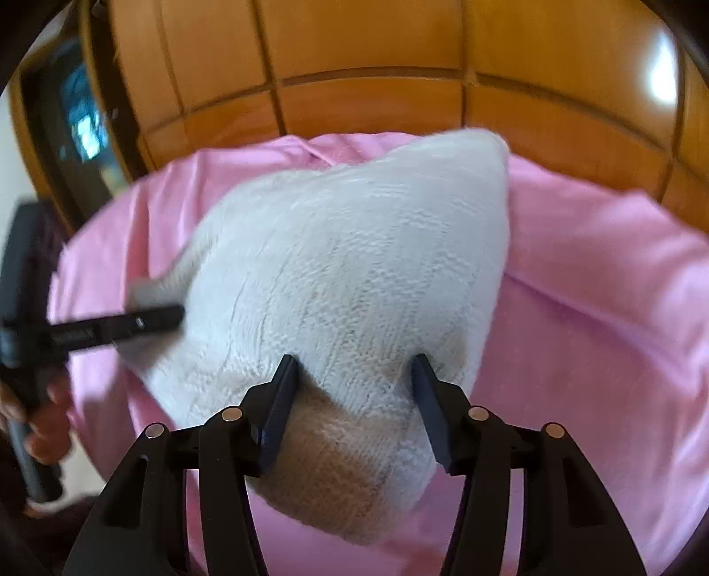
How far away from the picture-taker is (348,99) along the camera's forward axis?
0.392 m

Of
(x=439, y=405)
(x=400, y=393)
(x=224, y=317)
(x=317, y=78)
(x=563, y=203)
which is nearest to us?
(x=439, y=405)

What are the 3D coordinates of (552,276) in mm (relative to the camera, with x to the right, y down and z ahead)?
(168, -15, 189)

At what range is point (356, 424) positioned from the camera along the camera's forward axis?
0.097m

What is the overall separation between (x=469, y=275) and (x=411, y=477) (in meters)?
0.092

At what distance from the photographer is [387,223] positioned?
4.84 inches

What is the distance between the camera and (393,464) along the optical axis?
0.091m

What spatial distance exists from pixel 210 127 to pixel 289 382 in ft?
2.445

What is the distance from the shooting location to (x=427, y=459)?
9.5cm

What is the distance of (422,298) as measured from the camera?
0.112 m

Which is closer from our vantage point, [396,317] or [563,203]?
[396,317]

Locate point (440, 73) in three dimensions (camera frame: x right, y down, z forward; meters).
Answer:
(0.126, -0.329, 0.294)

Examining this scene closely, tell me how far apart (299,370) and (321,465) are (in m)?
0.040

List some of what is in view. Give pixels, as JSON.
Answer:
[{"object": "pink sheet", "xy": [598, 310]}, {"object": "dark doorway", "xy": [75, 124]}]

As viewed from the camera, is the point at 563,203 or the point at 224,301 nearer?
the point at 224,301

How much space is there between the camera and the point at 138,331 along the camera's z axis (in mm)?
142

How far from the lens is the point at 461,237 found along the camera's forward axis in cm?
12.2

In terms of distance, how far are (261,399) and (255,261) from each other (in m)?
0.080
